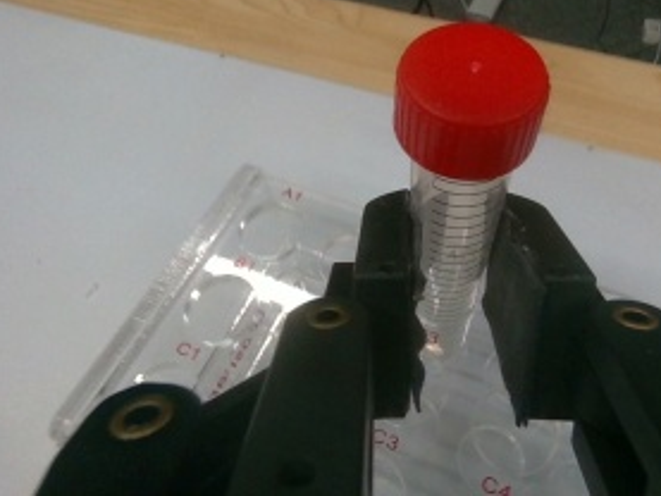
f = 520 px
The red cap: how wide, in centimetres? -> about 1.6 centimetres
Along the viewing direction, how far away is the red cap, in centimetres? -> about 5.7 centimetres
